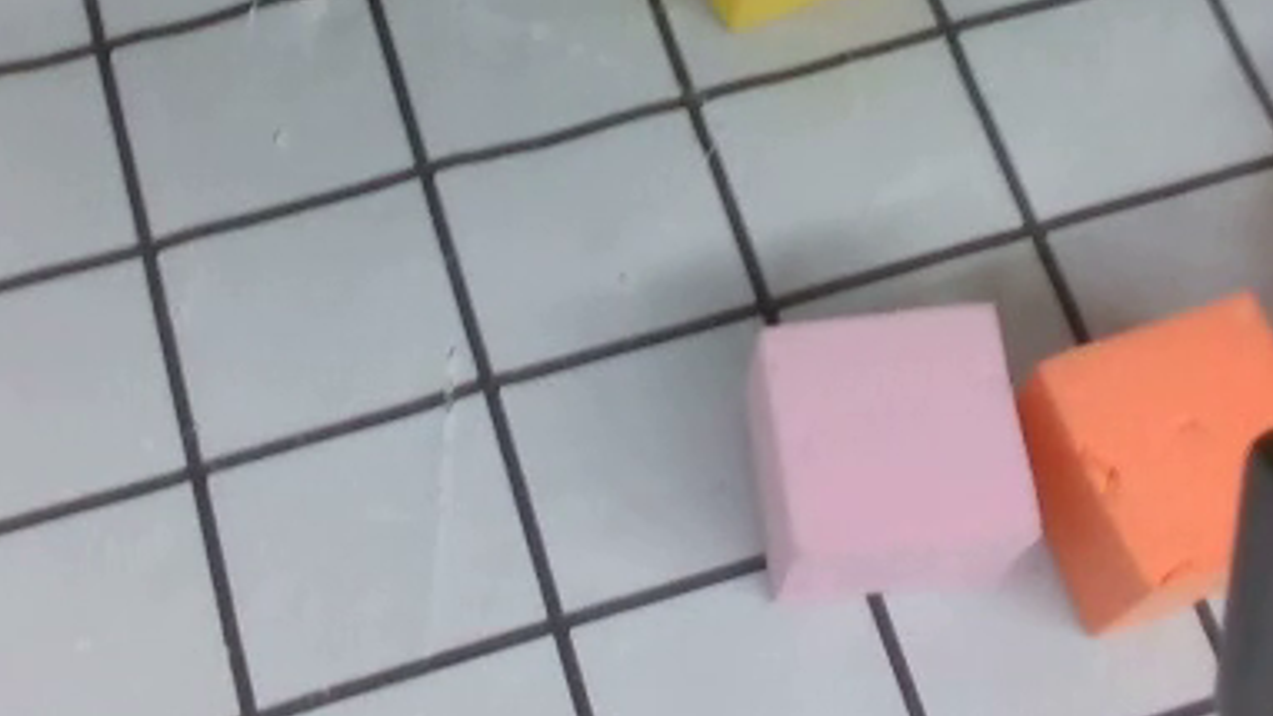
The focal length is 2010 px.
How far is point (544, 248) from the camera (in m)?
0.353
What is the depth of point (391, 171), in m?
0.359
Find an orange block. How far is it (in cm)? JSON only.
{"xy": [1141, 421], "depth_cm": 30.5}
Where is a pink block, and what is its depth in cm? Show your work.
Pixel: (891, 457)
Edges: (875, 317), (909, 588)
Size in the image = sqrt((909 - 875)^2 + (588 - 317)^2) = 273 px
Physical size: about 4.3 cm
Distance from the camera = focal length * physical size / size in the image = 2010 * 4.3 / 273 = 31.7 cm
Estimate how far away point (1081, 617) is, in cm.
32.5
